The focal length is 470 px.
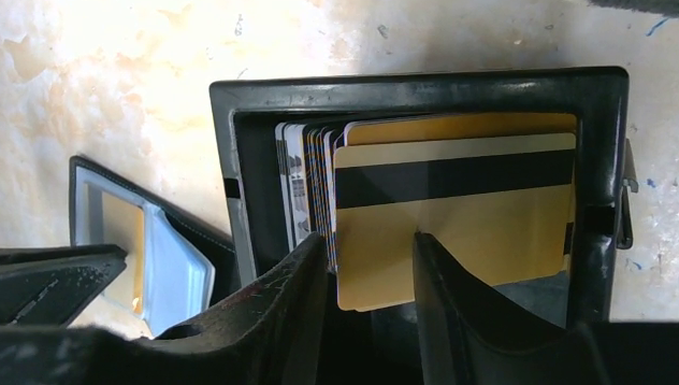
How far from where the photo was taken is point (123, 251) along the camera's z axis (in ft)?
1.051

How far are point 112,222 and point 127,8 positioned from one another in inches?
5.40

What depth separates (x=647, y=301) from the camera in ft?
0.576

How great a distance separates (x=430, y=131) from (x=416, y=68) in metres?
0.070

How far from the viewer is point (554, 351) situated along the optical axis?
0.039 metres

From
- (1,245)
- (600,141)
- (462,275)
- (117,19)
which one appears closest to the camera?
(462,275)

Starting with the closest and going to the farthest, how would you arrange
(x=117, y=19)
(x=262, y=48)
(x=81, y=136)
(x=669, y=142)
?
(x=669, y=142), (x=262, y=48), (x=117, y=19), (x=81, y=136)

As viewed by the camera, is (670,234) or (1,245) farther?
(1,245)

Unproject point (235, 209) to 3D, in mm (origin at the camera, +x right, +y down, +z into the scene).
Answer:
(-38, 6, 175)

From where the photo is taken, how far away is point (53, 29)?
30.4 cm

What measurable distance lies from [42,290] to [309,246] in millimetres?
233

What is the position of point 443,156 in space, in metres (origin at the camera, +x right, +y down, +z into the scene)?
(0.031, -0.011, 0.136)

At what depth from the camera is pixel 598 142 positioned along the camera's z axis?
0.129 metres

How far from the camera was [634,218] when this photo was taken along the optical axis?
0.553ft

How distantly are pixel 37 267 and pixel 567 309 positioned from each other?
0.932 feet

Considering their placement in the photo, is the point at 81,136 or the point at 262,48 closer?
the point at 262,48

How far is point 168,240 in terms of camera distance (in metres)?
0.289

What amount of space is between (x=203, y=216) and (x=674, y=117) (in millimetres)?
245

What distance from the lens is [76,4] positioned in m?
0.286

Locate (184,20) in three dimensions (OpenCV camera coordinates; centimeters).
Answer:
(-8.1, -9.1, 25.0)

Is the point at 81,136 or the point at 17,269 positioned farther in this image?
the point at 81,136

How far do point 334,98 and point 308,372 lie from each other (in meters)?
0.082

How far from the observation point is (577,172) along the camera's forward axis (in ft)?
0.440
